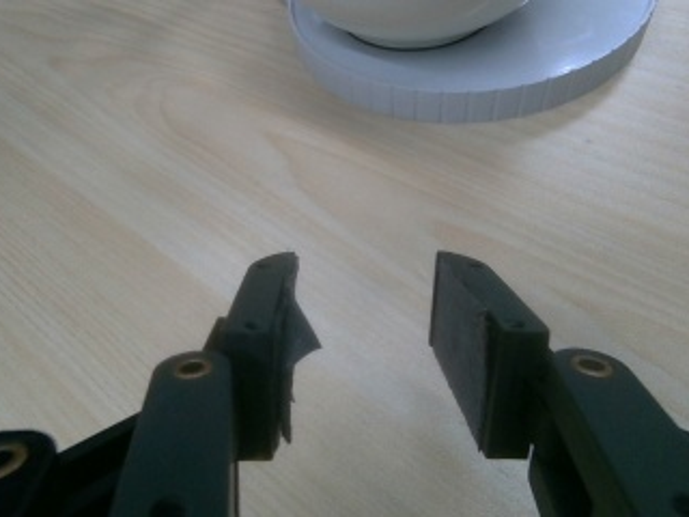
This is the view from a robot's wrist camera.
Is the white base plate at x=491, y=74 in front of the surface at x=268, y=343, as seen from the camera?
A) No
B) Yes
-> A)
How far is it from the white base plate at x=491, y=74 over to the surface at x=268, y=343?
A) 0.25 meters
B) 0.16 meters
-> B)
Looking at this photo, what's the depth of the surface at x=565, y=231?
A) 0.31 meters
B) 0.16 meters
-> B)
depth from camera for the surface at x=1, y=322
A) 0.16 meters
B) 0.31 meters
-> A)
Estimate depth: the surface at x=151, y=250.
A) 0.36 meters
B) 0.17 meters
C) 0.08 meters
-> B)
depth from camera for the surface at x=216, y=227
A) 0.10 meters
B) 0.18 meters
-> B)
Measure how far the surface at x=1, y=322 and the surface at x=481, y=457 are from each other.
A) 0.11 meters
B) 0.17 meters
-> B)
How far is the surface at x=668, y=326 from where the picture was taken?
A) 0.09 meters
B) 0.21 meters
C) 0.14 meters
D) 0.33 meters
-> C)
